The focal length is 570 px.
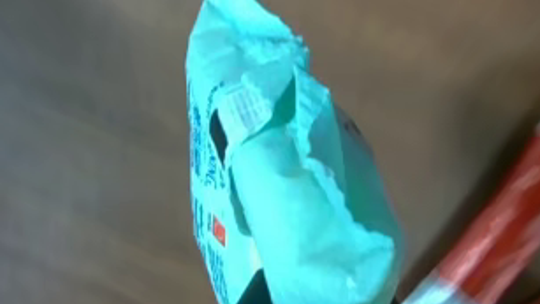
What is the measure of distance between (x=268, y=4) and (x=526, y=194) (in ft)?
0.433

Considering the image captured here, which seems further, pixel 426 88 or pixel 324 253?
pixel 426 88

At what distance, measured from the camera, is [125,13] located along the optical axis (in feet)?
0.791

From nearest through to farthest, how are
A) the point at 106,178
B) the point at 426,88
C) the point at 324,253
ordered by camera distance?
the point at 324,253
the point at 426,88
the point at 106,178

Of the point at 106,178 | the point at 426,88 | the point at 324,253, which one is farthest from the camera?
the point at 106,178

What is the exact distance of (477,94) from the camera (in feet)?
0.743

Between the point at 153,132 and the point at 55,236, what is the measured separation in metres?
0.075

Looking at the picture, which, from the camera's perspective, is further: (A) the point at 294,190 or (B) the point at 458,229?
(B) the point at 458,229

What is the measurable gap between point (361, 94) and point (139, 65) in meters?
0.096

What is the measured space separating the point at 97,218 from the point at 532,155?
0.196 m

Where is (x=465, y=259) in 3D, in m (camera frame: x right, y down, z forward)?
(0.084, 0.046, 0.243)

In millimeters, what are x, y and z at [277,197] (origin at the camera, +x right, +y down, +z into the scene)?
(1, 6, 75)

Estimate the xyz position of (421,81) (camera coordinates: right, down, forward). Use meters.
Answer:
(0.063, -0.029, 0.229)

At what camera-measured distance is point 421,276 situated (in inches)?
10.20

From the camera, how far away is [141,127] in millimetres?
258

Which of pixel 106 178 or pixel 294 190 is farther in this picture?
pixel 106 178

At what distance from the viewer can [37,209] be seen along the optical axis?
0.283 m

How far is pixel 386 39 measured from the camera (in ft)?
0.740

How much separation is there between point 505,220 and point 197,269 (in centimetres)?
14.1

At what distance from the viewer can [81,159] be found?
0.269 meters

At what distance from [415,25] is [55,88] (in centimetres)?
15.9

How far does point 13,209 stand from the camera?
0.285 m

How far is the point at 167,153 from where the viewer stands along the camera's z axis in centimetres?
26.0
